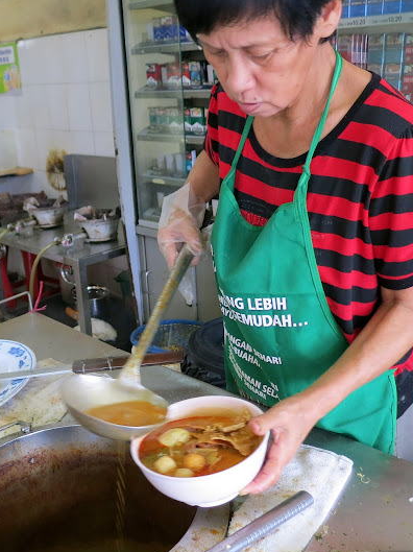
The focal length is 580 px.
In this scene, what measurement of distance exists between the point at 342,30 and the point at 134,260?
1.63 m

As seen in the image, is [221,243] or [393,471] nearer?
[393,471]

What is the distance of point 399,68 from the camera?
252 cm

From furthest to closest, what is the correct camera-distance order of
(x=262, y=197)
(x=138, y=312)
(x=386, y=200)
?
1. (x=138, y=312)
2. (x=262, y=197)
3. (x=386, y=200)

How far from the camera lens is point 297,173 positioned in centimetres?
110

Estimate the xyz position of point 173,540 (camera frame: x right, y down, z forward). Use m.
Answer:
(-0.07, 0.55, 1.19)

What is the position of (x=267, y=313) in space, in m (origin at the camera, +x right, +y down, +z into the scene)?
(0.12, 0.07, 1.13)

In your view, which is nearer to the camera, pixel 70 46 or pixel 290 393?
pixel 290 393

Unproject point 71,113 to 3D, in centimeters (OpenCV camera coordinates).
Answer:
(-92, -111, 395)

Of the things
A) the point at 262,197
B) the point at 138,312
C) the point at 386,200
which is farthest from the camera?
the point at 138,312

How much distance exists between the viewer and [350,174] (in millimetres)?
1005

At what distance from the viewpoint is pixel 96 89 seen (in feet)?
12.1

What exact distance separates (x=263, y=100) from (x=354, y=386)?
491mm

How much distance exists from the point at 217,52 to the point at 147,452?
64cm

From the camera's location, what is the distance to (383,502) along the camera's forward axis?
0.93 m

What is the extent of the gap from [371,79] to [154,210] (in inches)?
96.9

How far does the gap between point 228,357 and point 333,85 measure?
0.69 meters

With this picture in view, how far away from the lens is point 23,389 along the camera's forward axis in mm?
1320

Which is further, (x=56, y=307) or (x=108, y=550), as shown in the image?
(x=56, y=307)

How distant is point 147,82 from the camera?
3296 millimetres

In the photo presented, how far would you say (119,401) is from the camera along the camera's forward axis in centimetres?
107

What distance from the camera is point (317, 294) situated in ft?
3.54

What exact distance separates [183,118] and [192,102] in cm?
24
